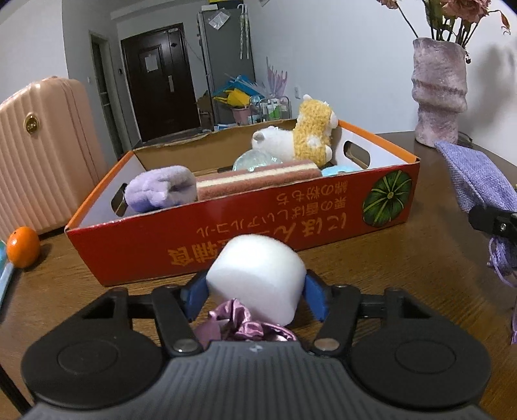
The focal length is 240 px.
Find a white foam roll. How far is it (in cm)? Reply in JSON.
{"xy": [257, 270], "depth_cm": 11.8}
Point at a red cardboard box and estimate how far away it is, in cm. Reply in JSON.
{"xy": [128, 247], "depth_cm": 17.3}
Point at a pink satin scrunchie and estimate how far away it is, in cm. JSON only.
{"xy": [230, 322], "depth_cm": 11.3}
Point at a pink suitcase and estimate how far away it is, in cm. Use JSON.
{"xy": [52, 162], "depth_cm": 23.6}
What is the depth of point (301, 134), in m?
0.322
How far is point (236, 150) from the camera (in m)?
0.374
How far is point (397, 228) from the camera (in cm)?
21.6
